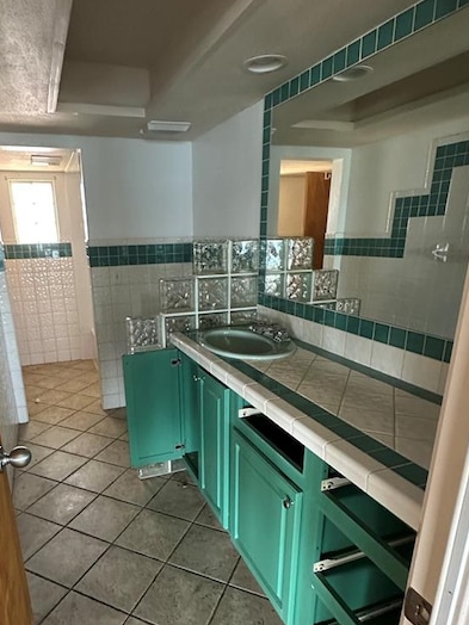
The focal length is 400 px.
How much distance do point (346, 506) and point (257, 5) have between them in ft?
4.95

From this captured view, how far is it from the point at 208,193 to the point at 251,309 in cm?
104

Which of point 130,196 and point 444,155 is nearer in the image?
point 444,155

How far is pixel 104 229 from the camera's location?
3.01 m

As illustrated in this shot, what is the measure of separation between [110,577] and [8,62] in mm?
2201

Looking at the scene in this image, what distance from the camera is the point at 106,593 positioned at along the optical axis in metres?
1.50

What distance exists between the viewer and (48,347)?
13.7ft

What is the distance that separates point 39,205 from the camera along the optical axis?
4.22m

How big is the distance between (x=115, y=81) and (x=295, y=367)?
1.99 metres

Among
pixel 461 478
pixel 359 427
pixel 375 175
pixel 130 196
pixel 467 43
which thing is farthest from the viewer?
pixel 130 196

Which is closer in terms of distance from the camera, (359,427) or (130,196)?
(359,427)

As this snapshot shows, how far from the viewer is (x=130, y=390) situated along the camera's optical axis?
2.08 m

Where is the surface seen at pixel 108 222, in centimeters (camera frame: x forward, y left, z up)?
(302, 97, 65)

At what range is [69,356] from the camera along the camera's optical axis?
431cm

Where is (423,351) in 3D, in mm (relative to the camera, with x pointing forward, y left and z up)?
(1493, -641, -150)

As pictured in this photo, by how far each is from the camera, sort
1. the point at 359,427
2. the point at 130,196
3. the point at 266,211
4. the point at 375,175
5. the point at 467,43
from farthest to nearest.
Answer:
the point at 130,196, the point at 266,211, the point at 375,175, the point at 467,43, the point at 359,427

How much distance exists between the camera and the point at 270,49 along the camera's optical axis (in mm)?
1701

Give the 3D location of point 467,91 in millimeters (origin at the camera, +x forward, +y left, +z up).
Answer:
(1412, -680, 646)

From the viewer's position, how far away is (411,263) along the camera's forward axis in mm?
1566

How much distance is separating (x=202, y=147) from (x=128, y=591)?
9.14ft

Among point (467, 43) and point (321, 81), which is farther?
point (321, 81)

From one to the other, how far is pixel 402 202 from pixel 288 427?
3.05ft

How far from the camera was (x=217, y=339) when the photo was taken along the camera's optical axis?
6.67 feet
